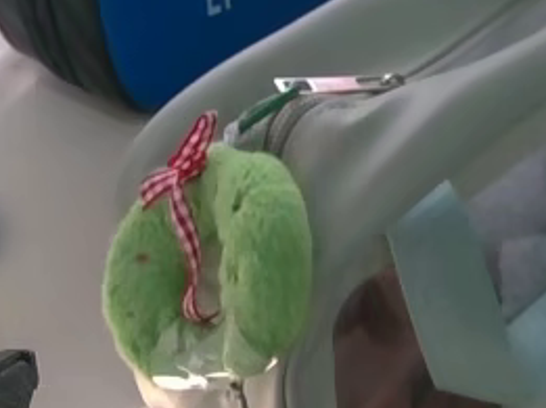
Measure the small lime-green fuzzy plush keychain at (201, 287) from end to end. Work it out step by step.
Actual span ≈ 6.1 cm
Opposite edges: (142, 373), (285, 167)
Span in pixels = √((285 - 142)² + (373 - 167)²) = 251 px
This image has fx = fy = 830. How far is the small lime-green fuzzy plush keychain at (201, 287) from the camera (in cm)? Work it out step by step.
Depth = focal length · actual span / span in pixels = 830 · 6.1 / 251 = 20.2 cm
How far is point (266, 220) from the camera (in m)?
0.18
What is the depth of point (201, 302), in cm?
19.2
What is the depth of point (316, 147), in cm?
20.0
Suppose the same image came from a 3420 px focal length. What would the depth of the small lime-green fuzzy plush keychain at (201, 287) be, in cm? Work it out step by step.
Depth = focal length · actual span / span in pixels = 3420 · 6.1 / 251 = 83.1 cm
